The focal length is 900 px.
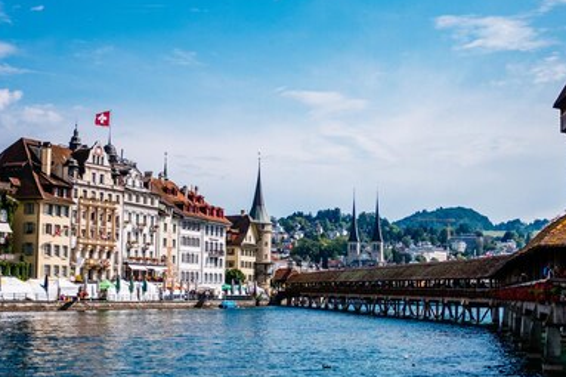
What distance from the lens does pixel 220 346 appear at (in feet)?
156

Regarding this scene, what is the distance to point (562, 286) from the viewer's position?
2904 cm

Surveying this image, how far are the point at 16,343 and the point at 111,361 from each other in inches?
360

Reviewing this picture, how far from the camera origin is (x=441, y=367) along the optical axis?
36760 millimetres

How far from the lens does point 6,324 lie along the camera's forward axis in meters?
59.7

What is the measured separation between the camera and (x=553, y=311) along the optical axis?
2962 centimetres

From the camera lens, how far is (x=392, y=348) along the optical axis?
159ft

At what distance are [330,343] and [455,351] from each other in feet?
28.5

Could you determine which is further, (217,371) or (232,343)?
(232,343)

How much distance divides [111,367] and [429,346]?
69.6ft

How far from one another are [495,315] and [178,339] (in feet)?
101

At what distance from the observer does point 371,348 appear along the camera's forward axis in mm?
48399

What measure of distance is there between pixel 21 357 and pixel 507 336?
32.9m

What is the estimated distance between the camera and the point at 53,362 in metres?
35.7

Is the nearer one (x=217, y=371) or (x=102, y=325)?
(x=217, y=371)

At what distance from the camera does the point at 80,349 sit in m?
42.5

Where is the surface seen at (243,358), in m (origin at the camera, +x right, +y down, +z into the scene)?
(-1.81, 7.71, 40.81)

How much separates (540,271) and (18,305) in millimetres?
52777

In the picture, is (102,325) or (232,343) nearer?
(232,343)

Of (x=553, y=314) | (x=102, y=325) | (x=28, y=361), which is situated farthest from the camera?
(x=102, y=325)

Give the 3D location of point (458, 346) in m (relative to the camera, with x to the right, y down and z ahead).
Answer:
(9.74, 8.76, 49.55)

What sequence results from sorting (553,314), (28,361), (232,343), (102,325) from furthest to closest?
(102,325) → (232,343) → (28,361) → (553,314)

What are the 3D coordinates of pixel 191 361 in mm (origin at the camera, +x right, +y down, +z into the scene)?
(-3897, 7361, 38338)
